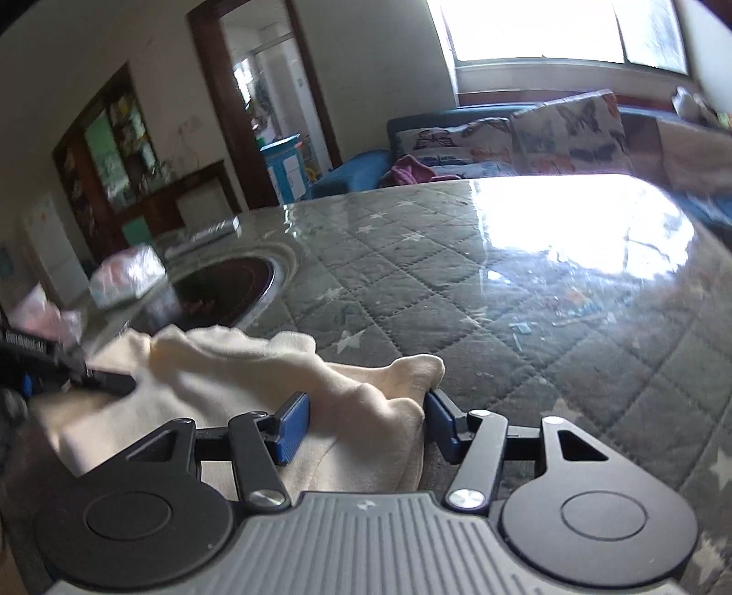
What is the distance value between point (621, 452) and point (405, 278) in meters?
0.22

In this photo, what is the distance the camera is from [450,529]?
0.156 ft

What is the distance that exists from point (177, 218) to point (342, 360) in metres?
2.89

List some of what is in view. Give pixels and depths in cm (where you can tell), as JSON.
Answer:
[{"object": "bright window", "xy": [549, 32]}, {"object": "table", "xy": [457, 284], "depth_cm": 26.8}]

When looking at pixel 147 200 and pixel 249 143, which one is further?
pixel 249 143

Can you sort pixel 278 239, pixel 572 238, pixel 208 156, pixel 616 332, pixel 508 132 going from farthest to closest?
pixel 208 156
pixel 508 132
pixel 278 239
pixel 572 238
pixel 616 332

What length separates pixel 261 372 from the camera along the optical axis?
0.586 feet

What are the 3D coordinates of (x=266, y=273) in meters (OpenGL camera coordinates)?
(-0.118, 0.051, -0.391)

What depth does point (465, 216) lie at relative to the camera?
1.231 feet

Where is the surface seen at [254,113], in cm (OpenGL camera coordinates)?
(-121.6, 220.9, -310.5)

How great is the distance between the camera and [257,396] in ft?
0.57

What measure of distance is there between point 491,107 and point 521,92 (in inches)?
16.45

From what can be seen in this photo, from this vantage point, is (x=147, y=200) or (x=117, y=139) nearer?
(x=147, y=200)

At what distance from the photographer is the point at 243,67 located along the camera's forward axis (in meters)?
2.92

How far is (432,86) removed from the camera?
159.1cm

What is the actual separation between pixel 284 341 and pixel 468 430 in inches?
6.22

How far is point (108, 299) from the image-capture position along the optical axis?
0.45 meters

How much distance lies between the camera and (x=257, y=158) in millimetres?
2387
